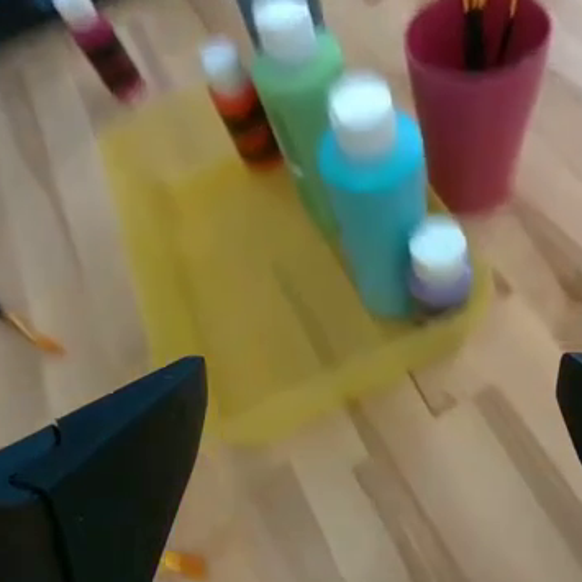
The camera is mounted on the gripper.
**Question:** Is the brush @ (48, 345) the wrong answer to 'which is more to the right in this image, the brush @ (48, 345) or the magenta cup @ (474, 105)?'
**Answer:** yes

**Question:** Should I tell a person facing the camera to turn to their right from the magenta cup @ (474, 105) to find the brush @ (48, 345)?
**Answer:** yes

**Question:** Would a line sliding down from the top of the photo reach the magenta cup @ (474, 105) before the brush @ (48, 345)?
**Answer:** yes

